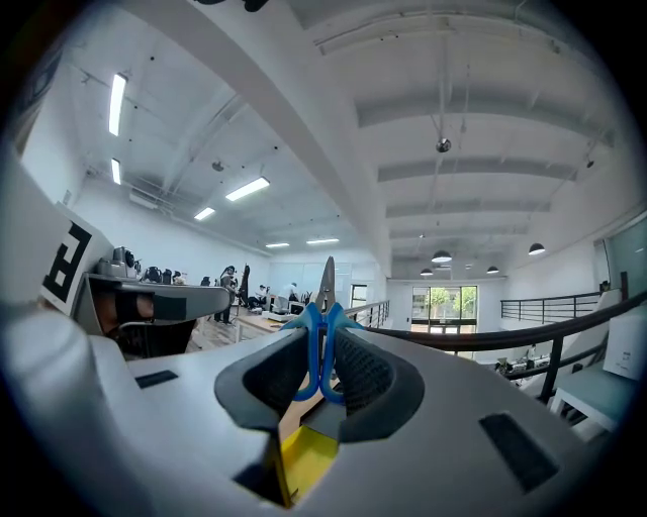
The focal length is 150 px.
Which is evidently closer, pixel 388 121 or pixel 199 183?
pixel 388 121

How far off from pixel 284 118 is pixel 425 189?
3.61m

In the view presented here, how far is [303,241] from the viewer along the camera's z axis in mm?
6158

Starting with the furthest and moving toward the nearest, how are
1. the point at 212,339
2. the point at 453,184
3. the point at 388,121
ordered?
the point at 453,184 > the point at 212,339 > the point at 388,121

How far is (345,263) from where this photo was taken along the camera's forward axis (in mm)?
5899

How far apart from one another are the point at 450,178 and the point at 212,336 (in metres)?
5.86

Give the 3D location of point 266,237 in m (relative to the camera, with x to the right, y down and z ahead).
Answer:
(-2.424, -0.780, 6.208)

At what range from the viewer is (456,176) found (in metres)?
2.40

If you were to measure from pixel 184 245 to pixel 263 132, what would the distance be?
4.73 m

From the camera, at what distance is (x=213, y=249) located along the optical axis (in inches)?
203.32

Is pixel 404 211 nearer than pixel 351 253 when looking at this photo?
Yes

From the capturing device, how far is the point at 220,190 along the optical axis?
12.059ft

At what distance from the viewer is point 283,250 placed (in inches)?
246.23

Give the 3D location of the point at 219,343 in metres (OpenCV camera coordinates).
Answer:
(-1.824, 1.543, 2.166)

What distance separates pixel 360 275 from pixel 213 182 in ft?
18.41

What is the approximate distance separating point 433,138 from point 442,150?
1019mm

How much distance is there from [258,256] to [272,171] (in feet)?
13.55

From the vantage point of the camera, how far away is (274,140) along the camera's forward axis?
229.9 cm

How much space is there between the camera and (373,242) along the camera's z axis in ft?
9.27

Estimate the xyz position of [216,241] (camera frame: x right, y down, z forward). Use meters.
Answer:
(-4.179, -0.564, 5.263)

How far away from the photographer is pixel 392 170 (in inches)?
112.15

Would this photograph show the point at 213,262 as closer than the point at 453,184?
No

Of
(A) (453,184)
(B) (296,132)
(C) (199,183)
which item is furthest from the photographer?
(C) (199,183)
